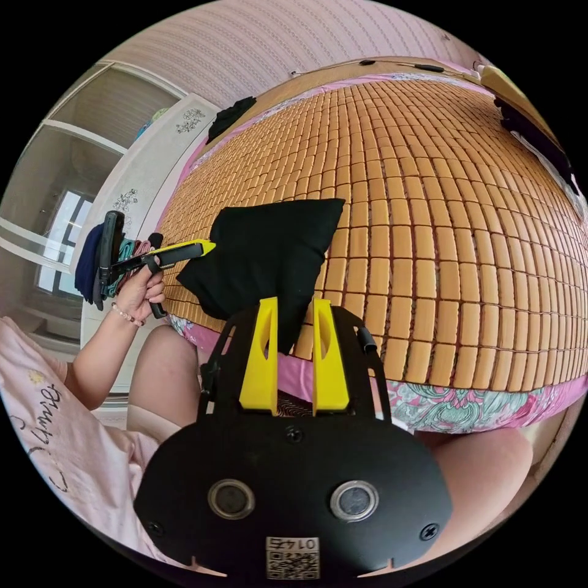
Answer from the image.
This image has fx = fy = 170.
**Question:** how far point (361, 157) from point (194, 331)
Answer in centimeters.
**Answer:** 48.0 cm

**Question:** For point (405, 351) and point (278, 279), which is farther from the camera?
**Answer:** point (278, 279)

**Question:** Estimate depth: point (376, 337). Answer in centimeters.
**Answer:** 16.3 cm

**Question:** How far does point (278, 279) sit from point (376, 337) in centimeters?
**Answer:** 13.3 cm

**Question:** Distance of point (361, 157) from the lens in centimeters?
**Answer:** 21.3 cm

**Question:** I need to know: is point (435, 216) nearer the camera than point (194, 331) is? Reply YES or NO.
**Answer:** YES

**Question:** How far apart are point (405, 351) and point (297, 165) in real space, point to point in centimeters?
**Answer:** 36.3 cm

